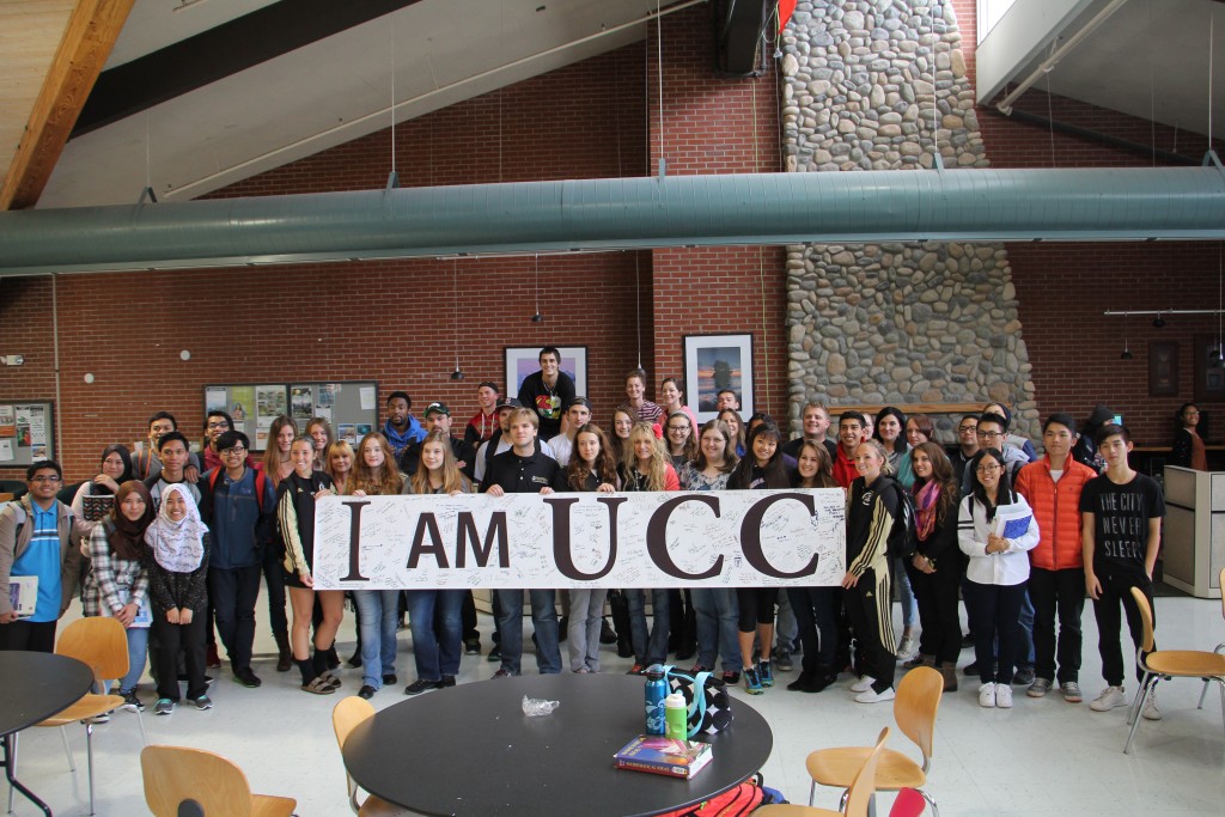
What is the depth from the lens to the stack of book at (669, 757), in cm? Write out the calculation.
Edge pixels: (619, 750), (709, 763)
True span across the line of sight: about 26.3 cm
Apparent span = sqrt((709 - 619)^2 + (763 - 750)^2) = 91 px
Focal length: about 940 px
Distance = focal length * true span / apparent span = 940 * 26.3 / 91 = 271.7 cm
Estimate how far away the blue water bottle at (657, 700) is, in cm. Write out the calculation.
Edge pixels: (657, 663), (657, 736)
True span across the line of sight: about 22.5 cm
Apparent span = 736 - 663 = 73 px
Distance = focal length * true span / apparent span = 940 * 22.5 / 73 = 289.7 cm
